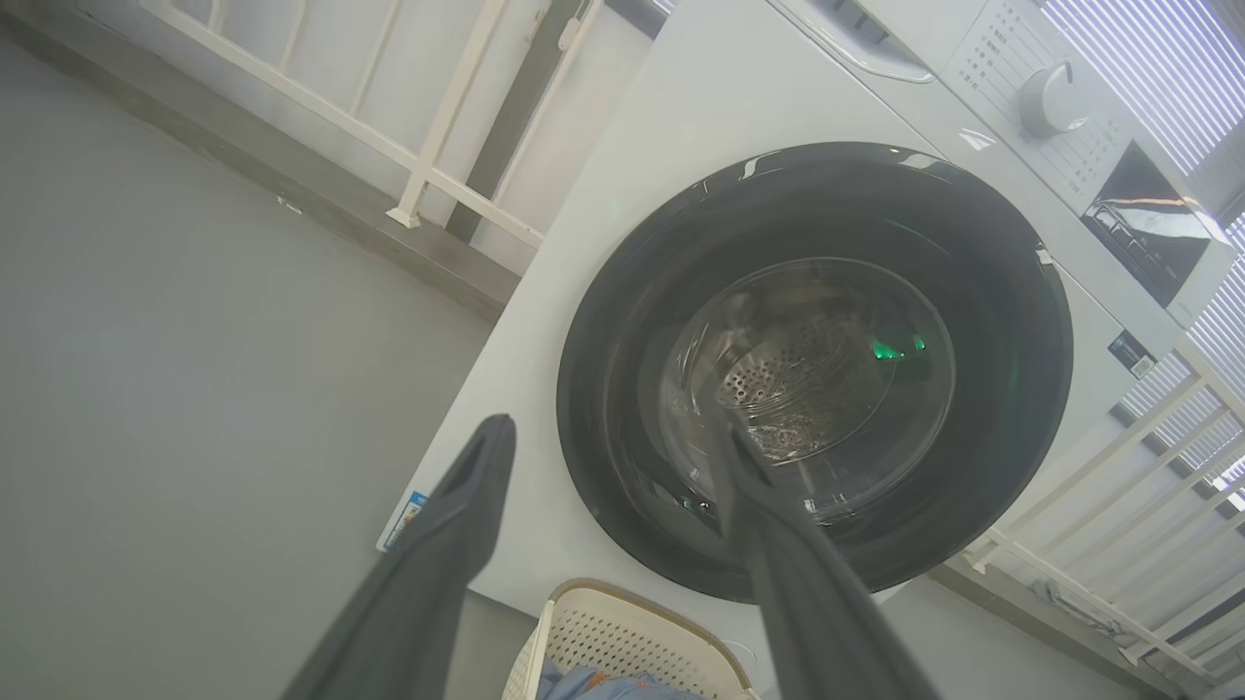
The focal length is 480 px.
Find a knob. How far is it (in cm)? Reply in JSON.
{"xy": [1055, 96], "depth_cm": 36.2}
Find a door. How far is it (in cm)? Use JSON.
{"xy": [1003, 368], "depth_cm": 42.9}
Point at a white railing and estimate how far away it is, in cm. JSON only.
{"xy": [427, 164], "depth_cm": 122.9}
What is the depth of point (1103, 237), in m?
0.417
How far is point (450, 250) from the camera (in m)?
1.291
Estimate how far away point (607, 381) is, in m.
0.448
